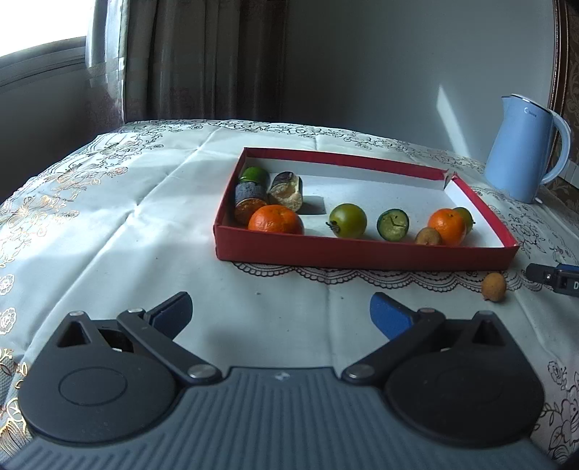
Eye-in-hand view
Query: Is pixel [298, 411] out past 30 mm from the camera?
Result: Yes.
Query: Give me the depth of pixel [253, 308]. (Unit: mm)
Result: Approximately 177 mm.
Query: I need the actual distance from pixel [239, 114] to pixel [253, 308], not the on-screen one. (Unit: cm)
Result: Approximately 110.9 cm.
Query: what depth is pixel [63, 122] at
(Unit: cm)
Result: Approximately 55.1 cm.
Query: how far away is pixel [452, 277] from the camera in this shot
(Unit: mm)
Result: Approximately 216 mm.
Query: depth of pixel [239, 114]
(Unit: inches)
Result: Approximately 44.0 in.
